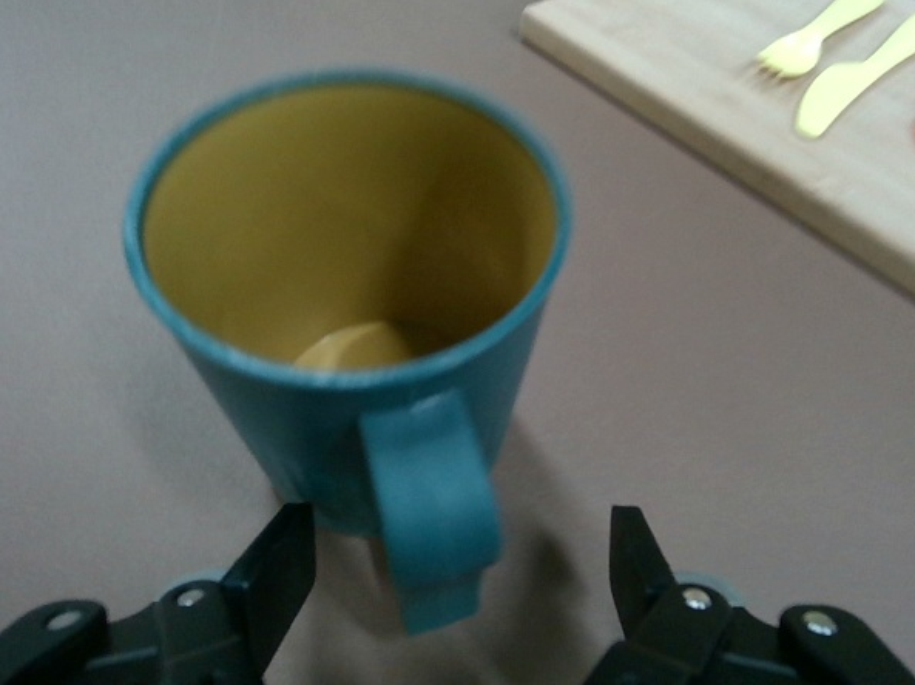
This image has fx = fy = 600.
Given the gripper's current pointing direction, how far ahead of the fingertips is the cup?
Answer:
about 1.0 cm
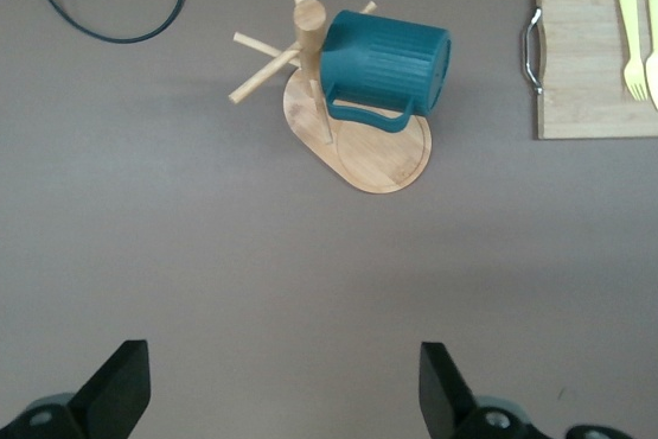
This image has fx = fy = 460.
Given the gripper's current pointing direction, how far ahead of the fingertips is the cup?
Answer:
about 22.6 cm
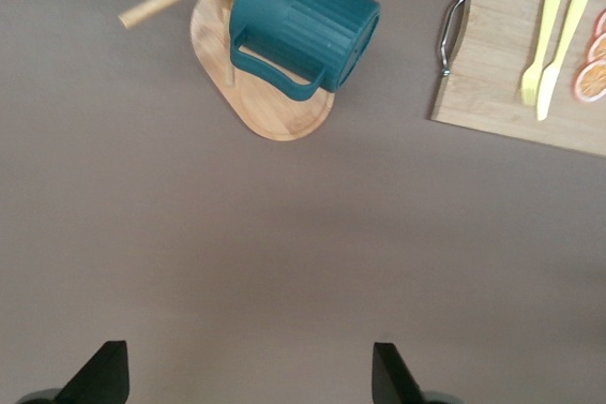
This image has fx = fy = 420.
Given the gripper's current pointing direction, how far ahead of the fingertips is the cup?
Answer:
about 15.1 cm
